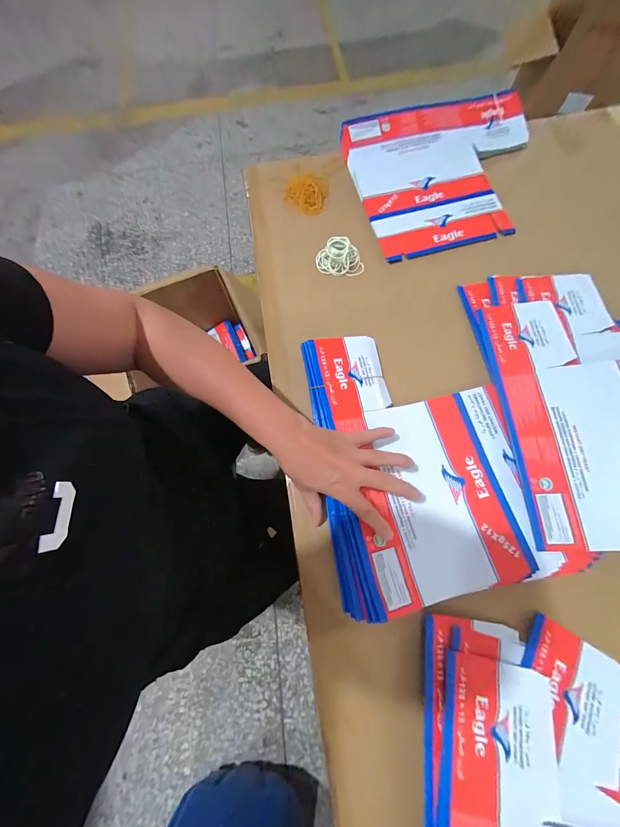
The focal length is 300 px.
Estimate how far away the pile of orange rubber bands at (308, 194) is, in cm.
54.4
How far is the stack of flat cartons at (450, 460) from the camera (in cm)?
38.4
